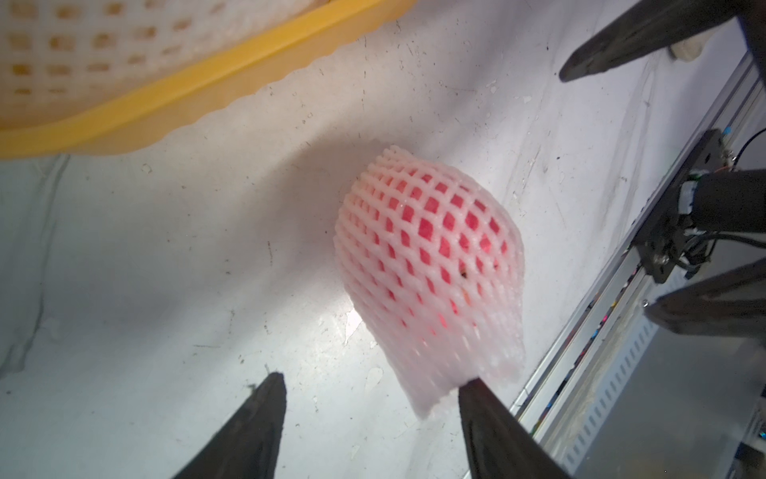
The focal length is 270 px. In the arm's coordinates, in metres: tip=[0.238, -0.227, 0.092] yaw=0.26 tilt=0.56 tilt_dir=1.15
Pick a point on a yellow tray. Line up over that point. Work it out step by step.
Yellow tray: pixel (240, 64)
Going straight down, the gripper lands at: (331, 318)
Offset right in the picture ~ -0.042 m
Offset up in the picture ~ 0.100 m
Picture right, in the arm's axes = (cos(yaw), sin(yaw)) = (cos(0.26), sin(0.26)) = (0.966, 0.257)
Picture up, in the arm's axes = (-sin(yaw), cos(yaw)) = (-0.257, 0.966)
Move = offset right * picture right + offset up * picture up = -0.042 * (0.966, 0.257) + 0.100 * (-0.257, 0.966) = (-0.066, 0.086) m
Goal = tip + move = (0.238, -0.227) + (-0.066, 0.086) = (0.172, -0.141) m
Distance to move = sqrt((-0.066)**2 + 0.086**2) = 0.108 m
Lined up already (within 0.02 m)? 0.108 >= 0.02, so no
